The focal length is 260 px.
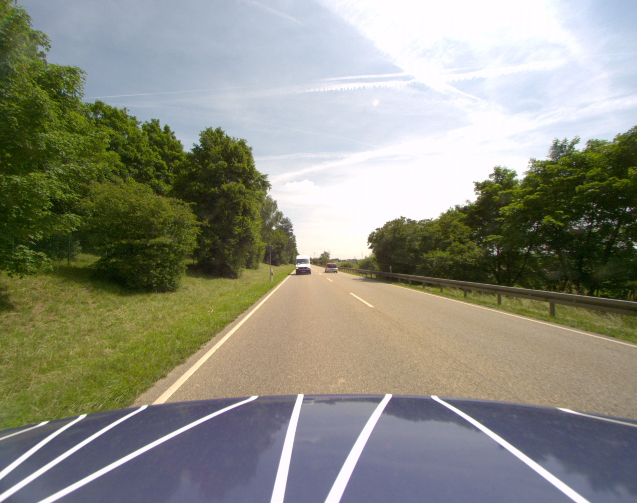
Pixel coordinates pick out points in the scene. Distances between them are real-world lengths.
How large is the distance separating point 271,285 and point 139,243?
8.43 m

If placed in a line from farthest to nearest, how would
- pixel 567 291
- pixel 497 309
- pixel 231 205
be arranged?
pixel 231 205 > pixel 567 291 > pixel 497 309

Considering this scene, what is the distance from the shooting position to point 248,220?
1049 inches

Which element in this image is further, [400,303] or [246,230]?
[246,230]

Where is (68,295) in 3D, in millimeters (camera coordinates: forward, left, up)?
(8986, 9346, -1650)

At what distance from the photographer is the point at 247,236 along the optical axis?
81.1 ft

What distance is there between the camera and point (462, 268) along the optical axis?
19.6m

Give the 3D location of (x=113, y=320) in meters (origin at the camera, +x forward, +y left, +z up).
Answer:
(7.88, 6.65, -2.24)

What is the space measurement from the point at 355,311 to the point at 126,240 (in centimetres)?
1194

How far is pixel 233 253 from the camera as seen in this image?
908 inches

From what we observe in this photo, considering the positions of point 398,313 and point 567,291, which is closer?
point 398,313

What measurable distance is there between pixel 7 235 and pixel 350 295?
40.6ft

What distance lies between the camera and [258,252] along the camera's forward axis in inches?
1775

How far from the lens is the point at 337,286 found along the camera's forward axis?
1703 centimetres

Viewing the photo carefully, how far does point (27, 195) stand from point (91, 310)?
490 cm

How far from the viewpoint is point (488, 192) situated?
76.9 feet

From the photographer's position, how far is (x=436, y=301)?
11.3m

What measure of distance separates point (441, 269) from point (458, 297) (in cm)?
664

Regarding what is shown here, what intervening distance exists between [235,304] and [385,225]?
17115 mm

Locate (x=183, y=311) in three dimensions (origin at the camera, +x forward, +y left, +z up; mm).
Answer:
(9511, 5173, -2309)

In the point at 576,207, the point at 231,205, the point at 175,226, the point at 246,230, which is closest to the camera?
the point at 175,226

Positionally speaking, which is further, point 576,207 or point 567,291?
point 567,291

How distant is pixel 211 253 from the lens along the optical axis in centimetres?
2256
